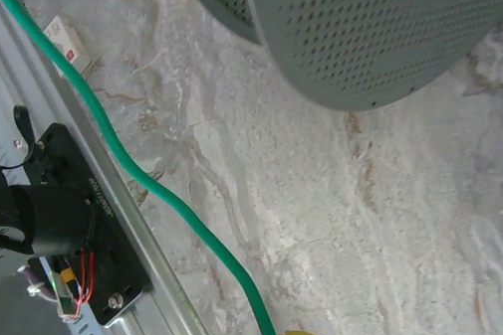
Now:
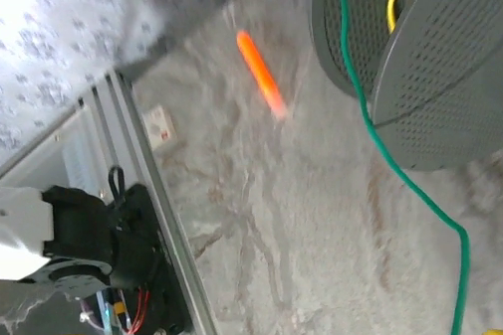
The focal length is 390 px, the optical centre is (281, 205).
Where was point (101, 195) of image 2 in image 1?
[17, 146]
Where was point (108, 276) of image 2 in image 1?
[26, 244]
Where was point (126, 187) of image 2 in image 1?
[42, 130]
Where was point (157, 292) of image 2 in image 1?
[103, 252]
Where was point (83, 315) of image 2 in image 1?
[31, 288]
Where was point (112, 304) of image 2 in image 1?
[58, 273]
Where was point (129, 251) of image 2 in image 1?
[50, 210]
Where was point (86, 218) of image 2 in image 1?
out of view
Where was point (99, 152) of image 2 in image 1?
[4, 93]
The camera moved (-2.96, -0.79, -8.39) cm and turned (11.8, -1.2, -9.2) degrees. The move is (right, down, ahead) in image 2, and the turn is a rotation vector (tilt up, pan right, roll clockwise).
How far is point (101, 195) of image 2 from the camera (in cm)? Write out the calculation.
Same point in image 1: (17, 146)
Lens distortion: small
With the camera's turn undone = (17, 146) rotated by (-11.8, 1.2, 9.2) degrees = (40, 187)
Disparity in x = 40 - 101 = -61 px
Pixels from centre = 40 - 281 = -241 px
Depth = (focal length * move right - pixels from centre * move ahead) / disparity = (390 * (-2.96) - (-241) * (-8.39)) / (-61) = (-1154.4 - 2021.99) / (-61) = -3176.39 / (-61) = 52.1 cm
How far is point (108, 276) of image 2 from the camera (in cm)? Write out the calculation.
Same point in image 1: (26, 244)
Lens distortion: small
With the camera's turn undone = (26, 244) rotated by (-11.8, 1.2, 9.2) degrees = (20, 284)
Disparity in x = 20 - 108 = -88 px
Pixels from centre = 20 - 281 = -261 px
Depth = (focal length * move right - pixels from centre * move ahead) / disparity = (390 * (-2.96) - (-261) * (-8.39)) / (-88) = (-1154.4 - 2189.79) / (-88) = -3344.19 / (-88) = 38.0 cm
